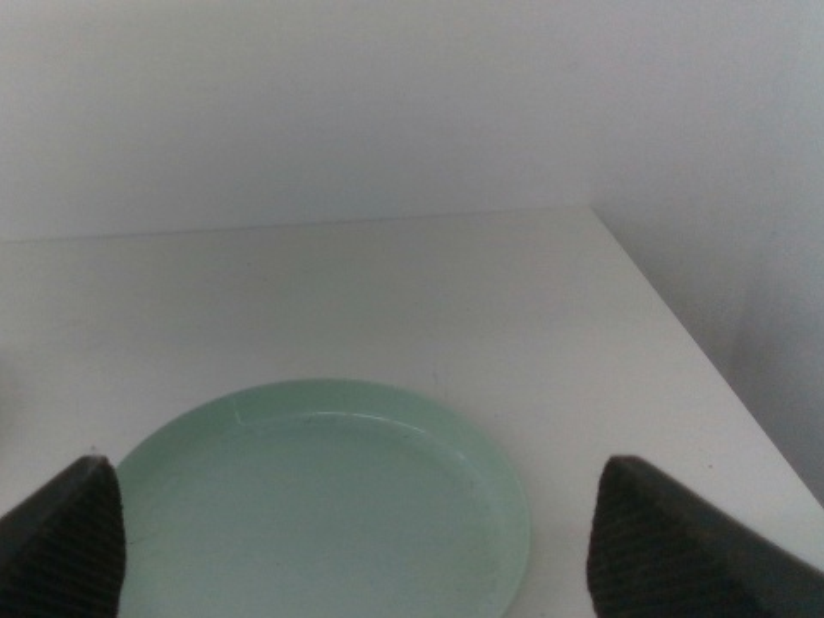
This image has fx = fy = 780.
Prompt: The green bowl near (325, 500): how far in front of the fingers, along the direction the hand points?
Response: Roughly 0.21m ahead of the tips.

